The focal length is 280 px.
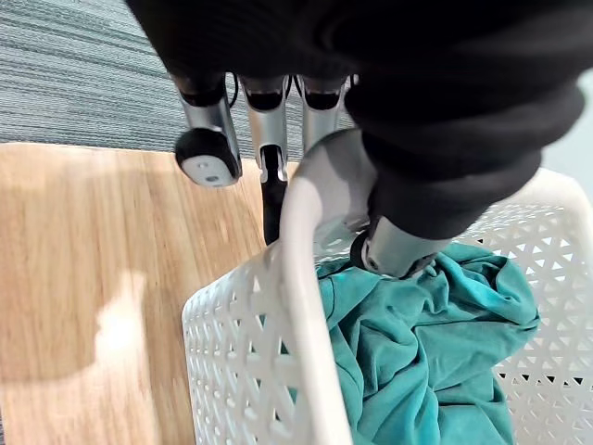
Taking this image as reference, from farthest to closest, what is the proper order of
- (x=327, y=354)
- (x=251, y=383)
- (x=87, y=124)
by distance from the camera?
(x=87, y=124)
(x=251, y=383)
(x=327, y=354)

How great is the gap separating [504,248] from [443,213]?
19.5cm

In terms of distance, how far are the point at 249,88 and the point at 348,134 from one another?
0.173ft

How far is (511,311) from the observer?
204mm

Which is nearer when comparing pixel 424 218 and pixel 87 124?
pixel 424 218

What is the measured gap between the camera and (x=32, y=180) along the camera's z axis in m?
0.172

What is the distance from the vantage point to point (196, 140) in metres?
0.107

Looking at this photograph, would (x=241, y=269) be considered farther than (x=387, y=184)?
Yes

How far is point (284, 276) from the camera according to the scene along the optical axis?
0.239ft

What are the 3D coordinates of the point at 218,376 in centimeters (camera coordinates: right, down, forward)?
(-3.7, 6.5, 12.5)

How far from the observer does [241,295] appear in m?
0.105

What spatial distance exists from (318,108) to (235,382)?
0.122m

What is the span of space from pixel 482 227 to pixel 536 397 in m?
0.139

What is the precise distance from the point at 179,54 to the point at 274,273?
0.190ft

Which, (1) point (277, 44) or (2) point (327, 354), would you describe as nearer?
(1) point (277, 44)

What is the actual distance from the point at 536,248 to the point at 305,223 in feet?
0.676

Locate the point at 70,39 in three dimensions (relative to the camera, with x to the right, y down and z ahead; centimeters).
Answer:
(-49.0, -40.8, 58.7)

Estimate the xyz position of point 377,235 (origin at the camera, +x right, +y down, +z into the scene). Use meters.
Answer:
(0.022, 0.001, 0.080)

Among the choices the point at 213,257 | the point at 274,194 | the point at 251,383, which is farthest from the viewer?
the point at 213,257

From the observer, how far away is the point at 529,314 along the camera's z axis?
0.209 metres

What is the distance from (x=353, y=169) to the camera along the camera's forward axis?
7.6 centimetres

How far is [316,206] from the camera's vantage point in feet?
0.252

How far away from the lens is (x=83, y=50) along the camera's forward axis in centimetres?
59.6
